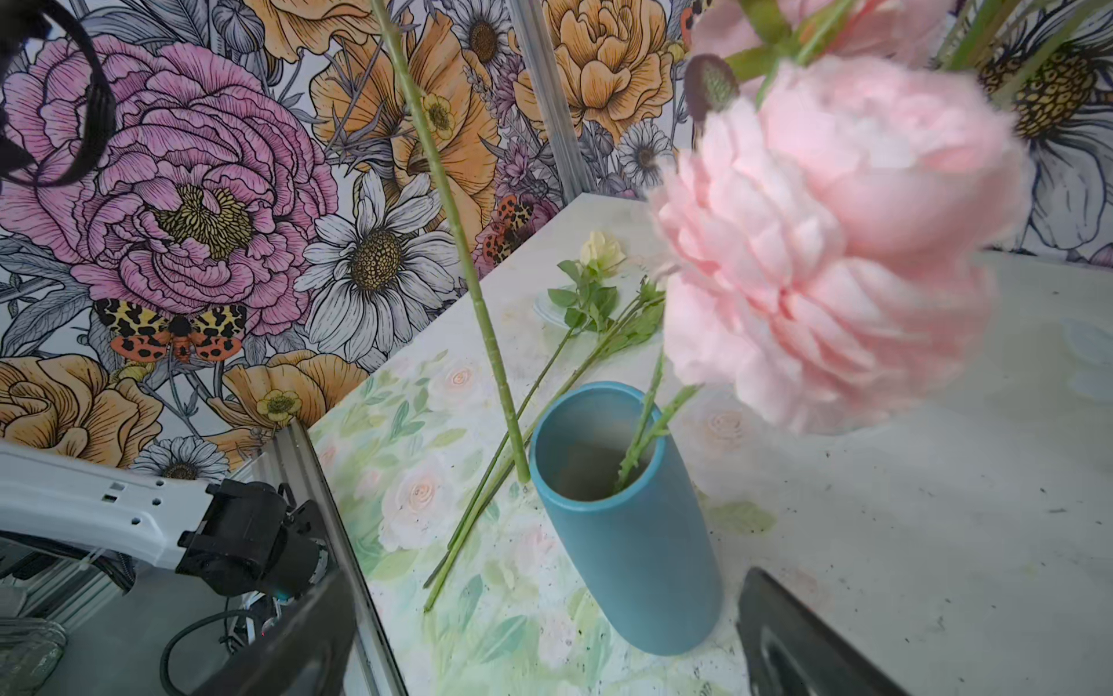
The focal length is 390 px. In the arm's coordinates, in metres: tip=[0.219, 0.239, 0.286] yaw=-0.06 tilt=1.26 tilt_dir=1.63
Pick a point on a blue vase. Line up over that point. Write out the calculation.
Blue vase: pixel (635, 540)
Going straight down, the gripper lands: below the picture
Offset right in the picture ~ 0.013 m
Offset up in the picture ~ 0.045 m
Picture right, in the arm's axes = (cos(yaw), sin(yaw)) = (cos(-0.06), sin(-0.06)) = (0.998, -0.060)
Picture up, in the arm's axes = (-sin(yaw), cos(yaw)) = (0.060, 0.998)
Move = offset right * picture right + offset up * picture up = 0.013 * (0.998, -0.060) + 0.045 * (0.060, 0.998) = (0.016, 0.044) m
Target = tip + move = (0.219, 0.239) + (0.016, 0.044) = (0.235, 0.283) m
Distance to move = sqrt(0.016**2 + 0.044**2) = 0.047 m
Already lined up (within 0.02 m)? 0.047 >= 0.02, so no
